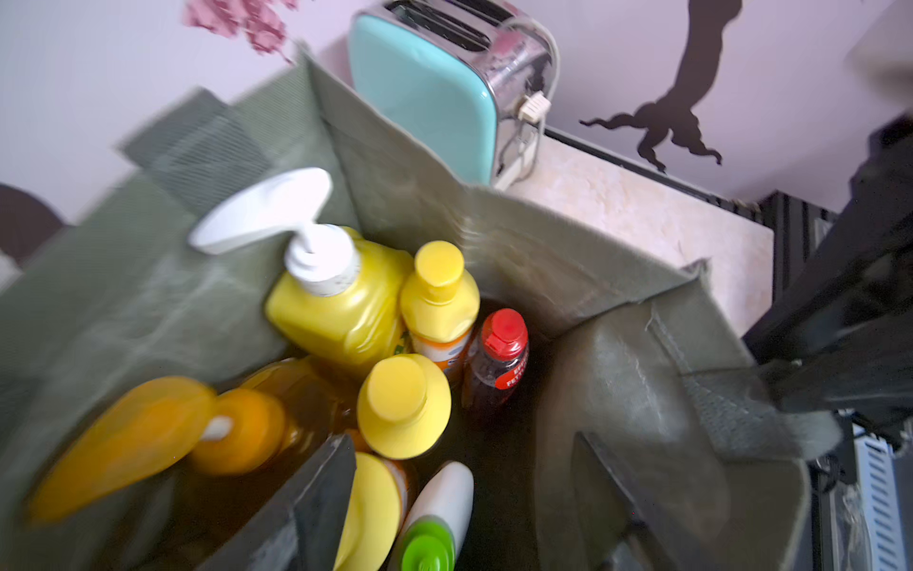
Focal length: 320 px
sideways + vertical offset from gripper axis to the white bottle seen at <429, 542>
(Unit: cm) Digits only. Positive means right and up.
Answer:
(-1.5, -9.4)
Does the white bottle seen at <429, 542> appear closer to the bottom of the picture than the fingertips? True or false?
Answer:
True
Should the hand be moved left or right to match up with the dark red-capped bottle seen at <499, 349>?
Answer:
right
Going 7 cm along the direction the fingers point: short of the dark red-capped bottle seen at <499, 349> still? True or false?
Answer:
True
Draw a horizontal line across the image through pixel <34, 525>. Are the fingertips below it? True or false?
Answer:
False
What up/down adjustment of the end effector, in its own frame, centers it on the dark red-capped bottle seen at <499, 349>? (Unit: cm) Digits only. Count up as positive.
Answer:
-4.4
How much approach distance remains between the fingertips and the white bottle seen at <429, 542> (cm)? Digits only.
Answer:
2.2
